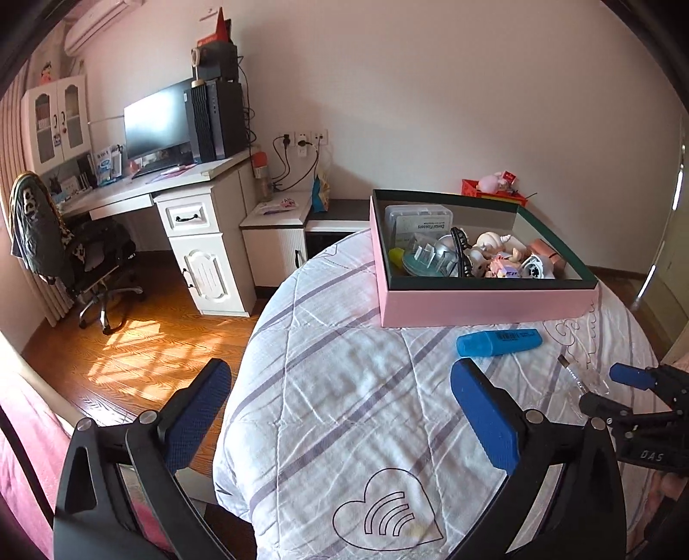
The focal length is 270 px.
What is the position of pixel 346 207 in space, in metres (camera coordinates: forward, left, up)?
(1.298, -0.035, 0.384)

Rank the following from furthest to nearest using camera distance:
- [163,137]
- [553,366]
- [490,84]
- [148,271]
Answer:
[148,271], [163,137], [490,84], [553,366]

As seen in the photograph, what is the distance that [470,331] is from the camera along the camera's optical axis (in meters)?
0.241

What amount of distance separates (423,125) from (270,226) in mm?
913

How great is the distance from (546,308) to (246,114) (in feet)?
4.799

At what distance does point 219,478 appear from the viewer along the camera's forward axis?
0.150 meters

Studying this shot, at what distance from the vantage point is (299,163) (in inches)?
50.30

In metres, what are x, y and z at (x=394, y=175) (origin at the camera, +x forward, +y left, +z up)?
(1.301, -0.291, 0.572)

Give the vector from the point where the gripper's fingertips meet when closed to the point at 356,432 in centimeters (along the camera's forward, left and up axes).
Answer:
(3.6, -1.2, -7.0)

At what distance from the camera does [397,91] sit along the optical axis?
1.031 metres

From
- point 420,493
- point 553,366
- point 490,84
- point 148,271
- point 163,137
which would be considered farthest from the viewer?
point 148,271

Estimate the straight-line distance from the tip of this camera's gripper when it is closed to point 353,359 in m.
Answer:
0.093

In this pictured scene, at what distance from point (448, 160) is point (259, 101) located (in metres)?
1.033

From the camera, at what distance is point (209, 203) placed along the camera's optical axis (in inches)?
34.61

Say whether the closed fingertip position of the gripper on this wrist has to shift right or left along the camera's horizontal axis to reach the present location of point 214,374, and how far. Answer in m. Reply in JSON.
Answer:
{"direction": "left", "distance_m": 0.047}

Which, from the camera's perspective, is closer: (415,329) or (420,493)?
(420,493)

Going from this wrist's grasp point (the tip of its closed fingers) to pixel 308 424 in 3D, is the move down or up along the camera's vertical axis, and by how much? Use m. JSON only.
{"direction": "down", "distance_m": 0.067}

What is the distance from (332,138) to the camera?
1.204m

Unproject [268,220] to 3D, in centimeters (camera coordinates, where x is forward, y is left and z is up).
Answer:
(111.9, 30.9, 28.0)

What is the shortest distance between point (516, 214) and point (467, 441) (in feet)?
1.368

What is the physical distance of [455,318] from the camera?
0.242 meters

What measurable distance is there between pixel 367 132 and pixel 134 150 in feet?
4.418

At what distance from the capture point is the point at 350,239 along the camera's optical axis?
15.10 inches

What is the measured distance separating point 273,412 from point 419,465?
0.113 meters

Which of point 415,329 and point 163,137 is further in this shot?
point 163,137

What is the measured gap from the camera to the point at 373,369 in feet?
0.689

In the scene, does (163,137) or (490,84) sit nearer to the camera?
(490,84)
